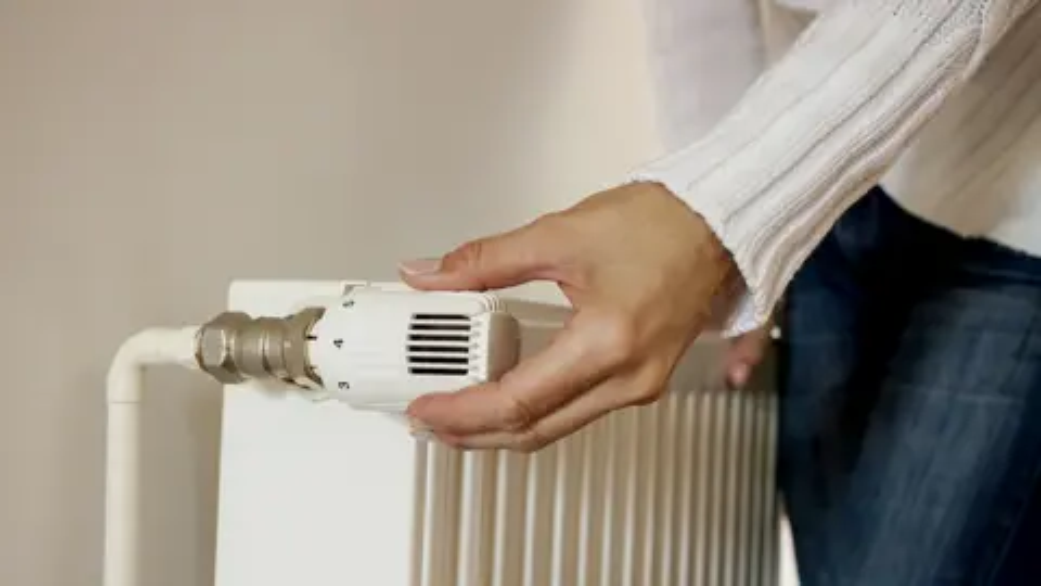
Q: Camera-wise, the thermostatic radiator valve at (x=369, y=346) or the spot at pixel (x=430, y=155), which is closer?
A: thermostatic radiator valve at (x=369, y=346)
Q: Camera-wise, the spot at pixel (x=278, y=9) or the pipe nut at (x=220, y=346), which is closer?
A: pipe nut at (x=220, y=346)
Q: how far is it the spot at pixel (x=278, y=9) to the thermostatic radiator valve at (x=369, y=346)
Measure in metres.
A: 0.337
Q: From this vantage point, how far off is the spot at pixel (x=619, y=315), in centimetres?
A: 92.9
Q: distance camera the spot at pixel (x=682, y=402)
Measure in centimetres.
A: 126.7
